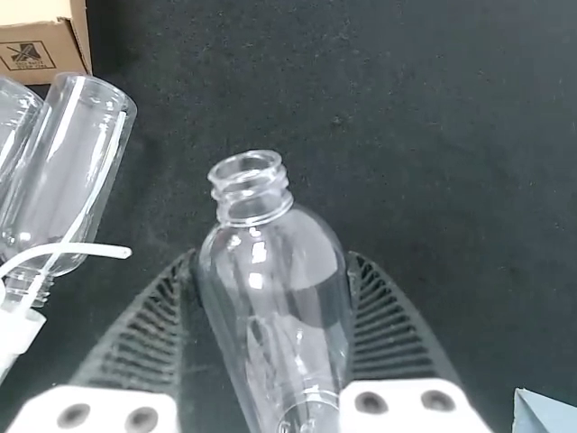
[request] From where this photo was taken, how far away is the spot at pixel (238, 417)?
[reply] About 19.3 centimeters
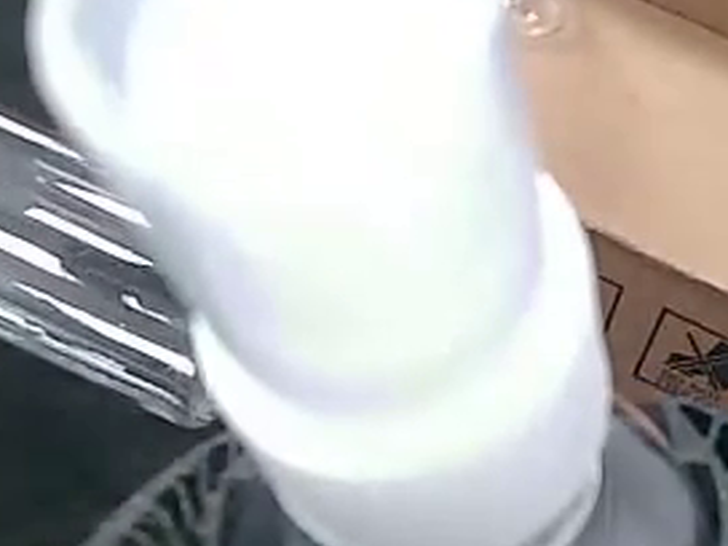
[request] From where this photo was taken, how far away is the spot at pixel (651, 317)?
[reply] About 24.4 centimeters
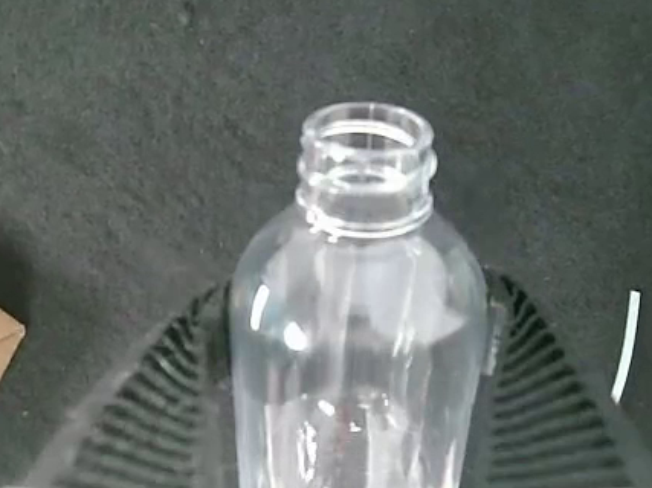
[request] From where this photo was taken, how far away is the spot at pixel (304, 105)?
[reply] About 25.8 centimeters
